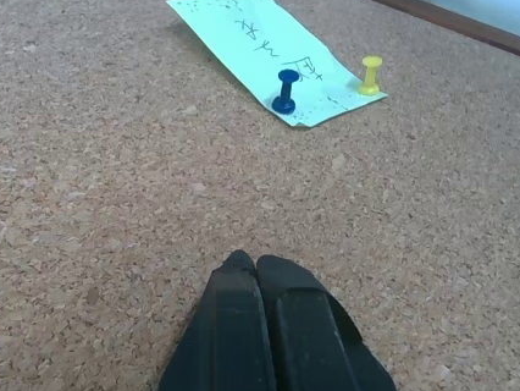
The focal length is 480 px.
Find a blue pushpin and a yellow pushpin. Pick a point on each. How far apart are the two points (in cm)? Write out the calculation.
Blue pushpin: pixel (287, 92), depth ≈ 15.4 cm
Yellow pushpin: pixel (372, 73), depth ≈ 17.4 cm
Difference in the image plane ≈ 3.6 cm
Depth difference = 17.4 - 15.4 = 2.0 cm
Distance = √(difference in the image plane² + depth difference²) = √(3.6² + 2.0²) = 4.1 cm
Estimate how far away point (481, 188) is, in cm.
14.9
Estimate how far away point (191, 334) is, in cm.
8.2
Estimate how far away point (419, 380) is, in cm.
10.0
